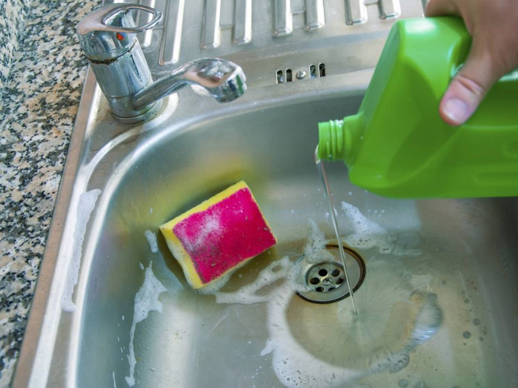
[request] Could you tell me how long the drain strainer at [332, 276] is in the real world? Use centimeters.
[reply] Around 7.8 cm.
[request] Let's figure out how wide the sponge at [218, 235] is. Use centimeters.
[reply] Around 7.7 cm.
[request] I'd like the distance from the camera to the sponge at [218, 235]. Use centimeters.
[reply] Around 83.8 cm.
